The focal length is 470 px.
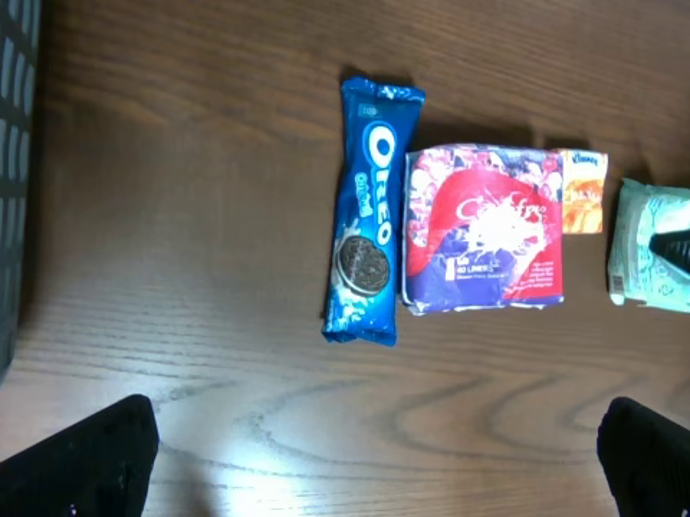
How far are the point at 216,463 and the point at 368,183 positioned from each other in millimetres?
242

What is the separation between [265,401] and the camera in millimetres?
367

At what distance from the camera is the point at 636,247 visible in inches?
15.98

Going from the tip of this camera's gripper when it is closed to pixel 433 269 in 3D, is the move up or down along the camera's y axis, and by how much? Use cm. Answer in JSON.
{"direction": "up", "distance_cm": 2.6}

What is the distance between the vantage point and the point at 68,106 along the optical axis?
31.3 centimetres

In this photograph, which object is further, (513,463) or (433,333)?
(513,463)

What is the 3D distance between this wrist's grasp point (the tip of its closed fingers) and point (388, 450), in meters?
0.334

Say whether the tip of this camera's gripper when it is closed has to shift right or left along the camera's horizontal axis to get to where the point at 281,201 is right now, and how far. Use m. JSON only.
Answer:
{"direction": "left", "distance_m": 0.053}

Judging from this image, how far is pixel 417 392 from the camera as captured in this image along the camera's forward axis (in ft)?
1.319

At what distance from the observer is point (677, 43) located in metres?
0.438

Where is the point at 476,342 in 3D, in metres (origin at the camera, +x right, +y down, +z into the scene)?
(0.118, 0.076, 0.413)

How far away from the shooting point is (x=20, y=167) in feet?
0.890

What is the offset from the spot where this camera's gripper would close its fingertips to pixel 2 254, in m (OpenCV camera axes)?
(-0.183, -0.036, 0.157)

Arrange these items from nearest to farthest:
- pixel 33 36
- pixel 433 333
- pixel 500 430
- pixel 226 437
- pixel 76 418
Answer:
pixel 33 36
pixel 76 418
pixel 226 437
pixel 433 333
pixel 500 430

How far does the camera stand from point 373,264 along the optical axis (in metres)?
0.347

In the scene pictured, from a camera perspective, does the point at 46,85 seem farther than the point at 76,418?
No

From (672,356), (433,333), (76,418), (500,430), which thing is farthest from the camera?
(672,356)

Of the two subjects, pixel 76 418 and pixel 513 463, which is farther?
pixel 513 463

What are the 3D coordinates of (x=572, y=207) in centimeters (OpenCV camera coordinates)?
(19.8, -4.4, 39.3)

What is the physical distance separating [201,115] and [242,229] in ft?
0.276

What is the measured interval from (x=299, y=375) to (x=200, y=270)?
112 mm

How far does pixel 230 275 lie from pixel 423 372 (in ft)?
0.598

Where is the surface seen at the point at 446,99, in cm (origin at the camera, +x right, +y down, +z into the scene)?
(8.4, -13.1, 38.0)

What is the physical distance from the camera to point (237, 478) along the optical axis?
1.206 feet

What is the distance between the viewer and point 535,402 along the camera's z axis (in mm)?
437

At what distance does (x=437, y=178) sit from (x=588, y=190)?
15.8cm

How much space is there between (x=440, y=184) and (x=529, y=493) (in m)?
0.328
